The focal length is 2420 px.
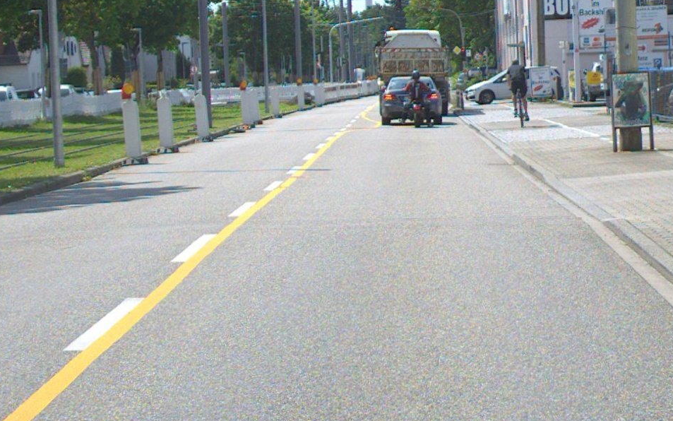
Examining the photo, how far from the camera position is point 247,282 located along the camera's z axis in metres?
17.4

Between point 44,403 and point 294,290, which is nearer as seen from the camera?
point 44,403

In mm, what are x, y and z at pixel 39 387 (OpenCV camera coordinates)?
(-1446, 856, 11961)

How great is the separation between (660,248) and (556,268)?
59.5 inches

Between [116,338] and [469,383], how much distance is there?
2.62 meters

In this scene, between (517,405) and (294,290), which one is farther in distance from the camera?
(294,290)

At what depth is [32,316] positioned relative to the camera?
1546 centimetres

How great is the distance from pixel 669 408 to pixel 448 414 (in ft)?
3.43

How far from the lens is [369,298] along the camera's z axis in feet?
53.1

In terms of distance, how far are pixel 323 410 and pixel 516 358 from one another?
7.24 feet

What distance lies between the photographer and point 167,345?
13.5 metres

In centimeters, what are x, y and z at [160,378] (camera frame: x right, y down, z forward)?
(-88, 83, 1226)

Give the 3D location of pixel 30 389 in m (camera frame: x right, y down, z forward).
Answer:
(-1.47, 0.85, 11.77)

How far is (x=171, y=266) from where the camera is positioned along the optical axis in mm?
18791

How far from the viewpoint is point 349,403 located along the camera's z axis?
36.8 feet

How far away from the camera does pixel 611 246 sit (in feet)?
67.0

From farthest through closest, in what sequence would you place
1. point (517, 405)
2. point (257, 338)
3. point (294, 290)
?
point (294, 290) → point (257, 338) → point (517, 405)

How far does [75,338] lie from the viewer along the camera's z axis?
14.0 m

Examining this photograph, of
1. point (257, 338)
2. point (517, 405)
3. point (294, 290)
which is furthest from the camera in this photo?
point (294, 290)

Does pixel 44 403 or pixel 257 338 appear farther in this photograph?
pixel 257 338

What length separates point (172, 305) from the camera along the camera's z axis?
1581cm

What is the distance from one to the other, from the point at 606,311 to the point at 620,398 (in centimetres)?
397

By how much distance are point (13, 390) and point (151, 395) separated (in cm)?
71
